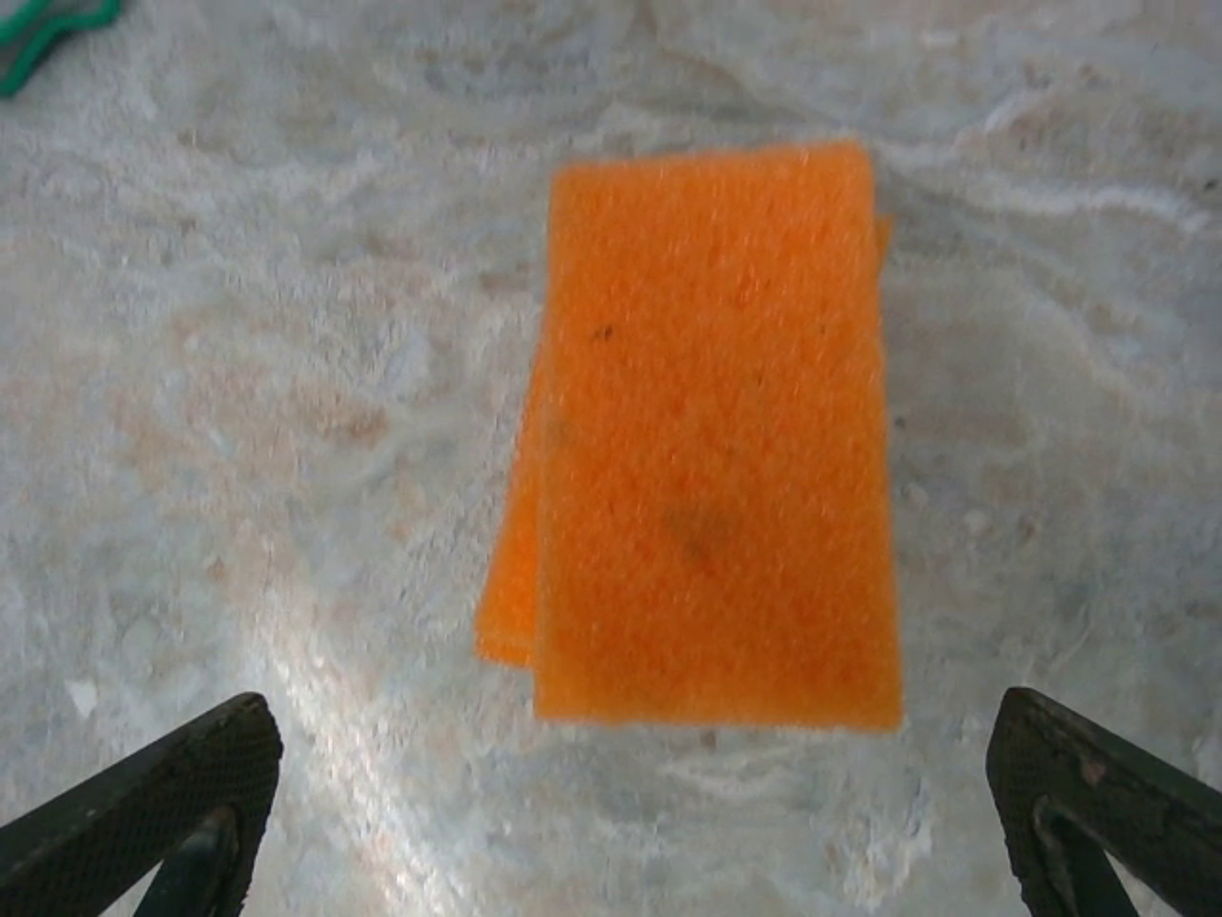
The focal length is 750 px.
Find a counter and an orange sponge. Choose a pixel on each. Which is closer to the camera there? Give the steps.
Counter: pixel (335, 717), depth ≈ 21.0 cm
Orange sponge: pixel (716, 440), depth ≈ 14.2 cm
Comparison: 14.2 < 21.0
Closer: orange sponge
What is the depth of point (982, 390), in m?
0.199
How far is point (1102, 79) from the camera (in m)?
0.211
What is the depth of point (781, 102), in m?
0.226
